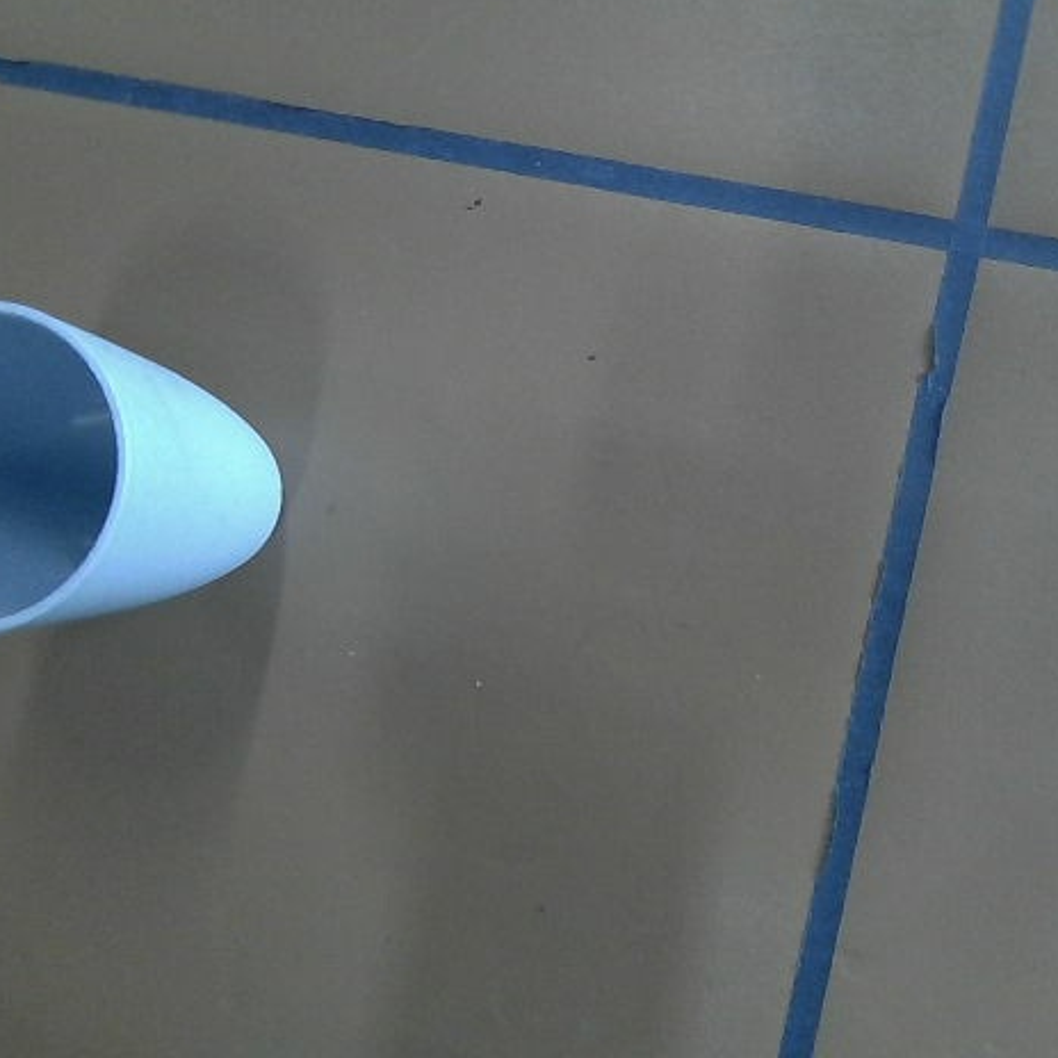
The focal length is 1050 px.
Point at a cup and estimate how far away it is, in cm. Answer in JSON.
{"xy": [153, 482], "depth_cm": 25.5}
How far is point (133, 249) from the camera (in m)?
0.357
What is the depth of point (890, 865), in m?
0.324
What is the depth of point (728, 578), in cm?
33.3
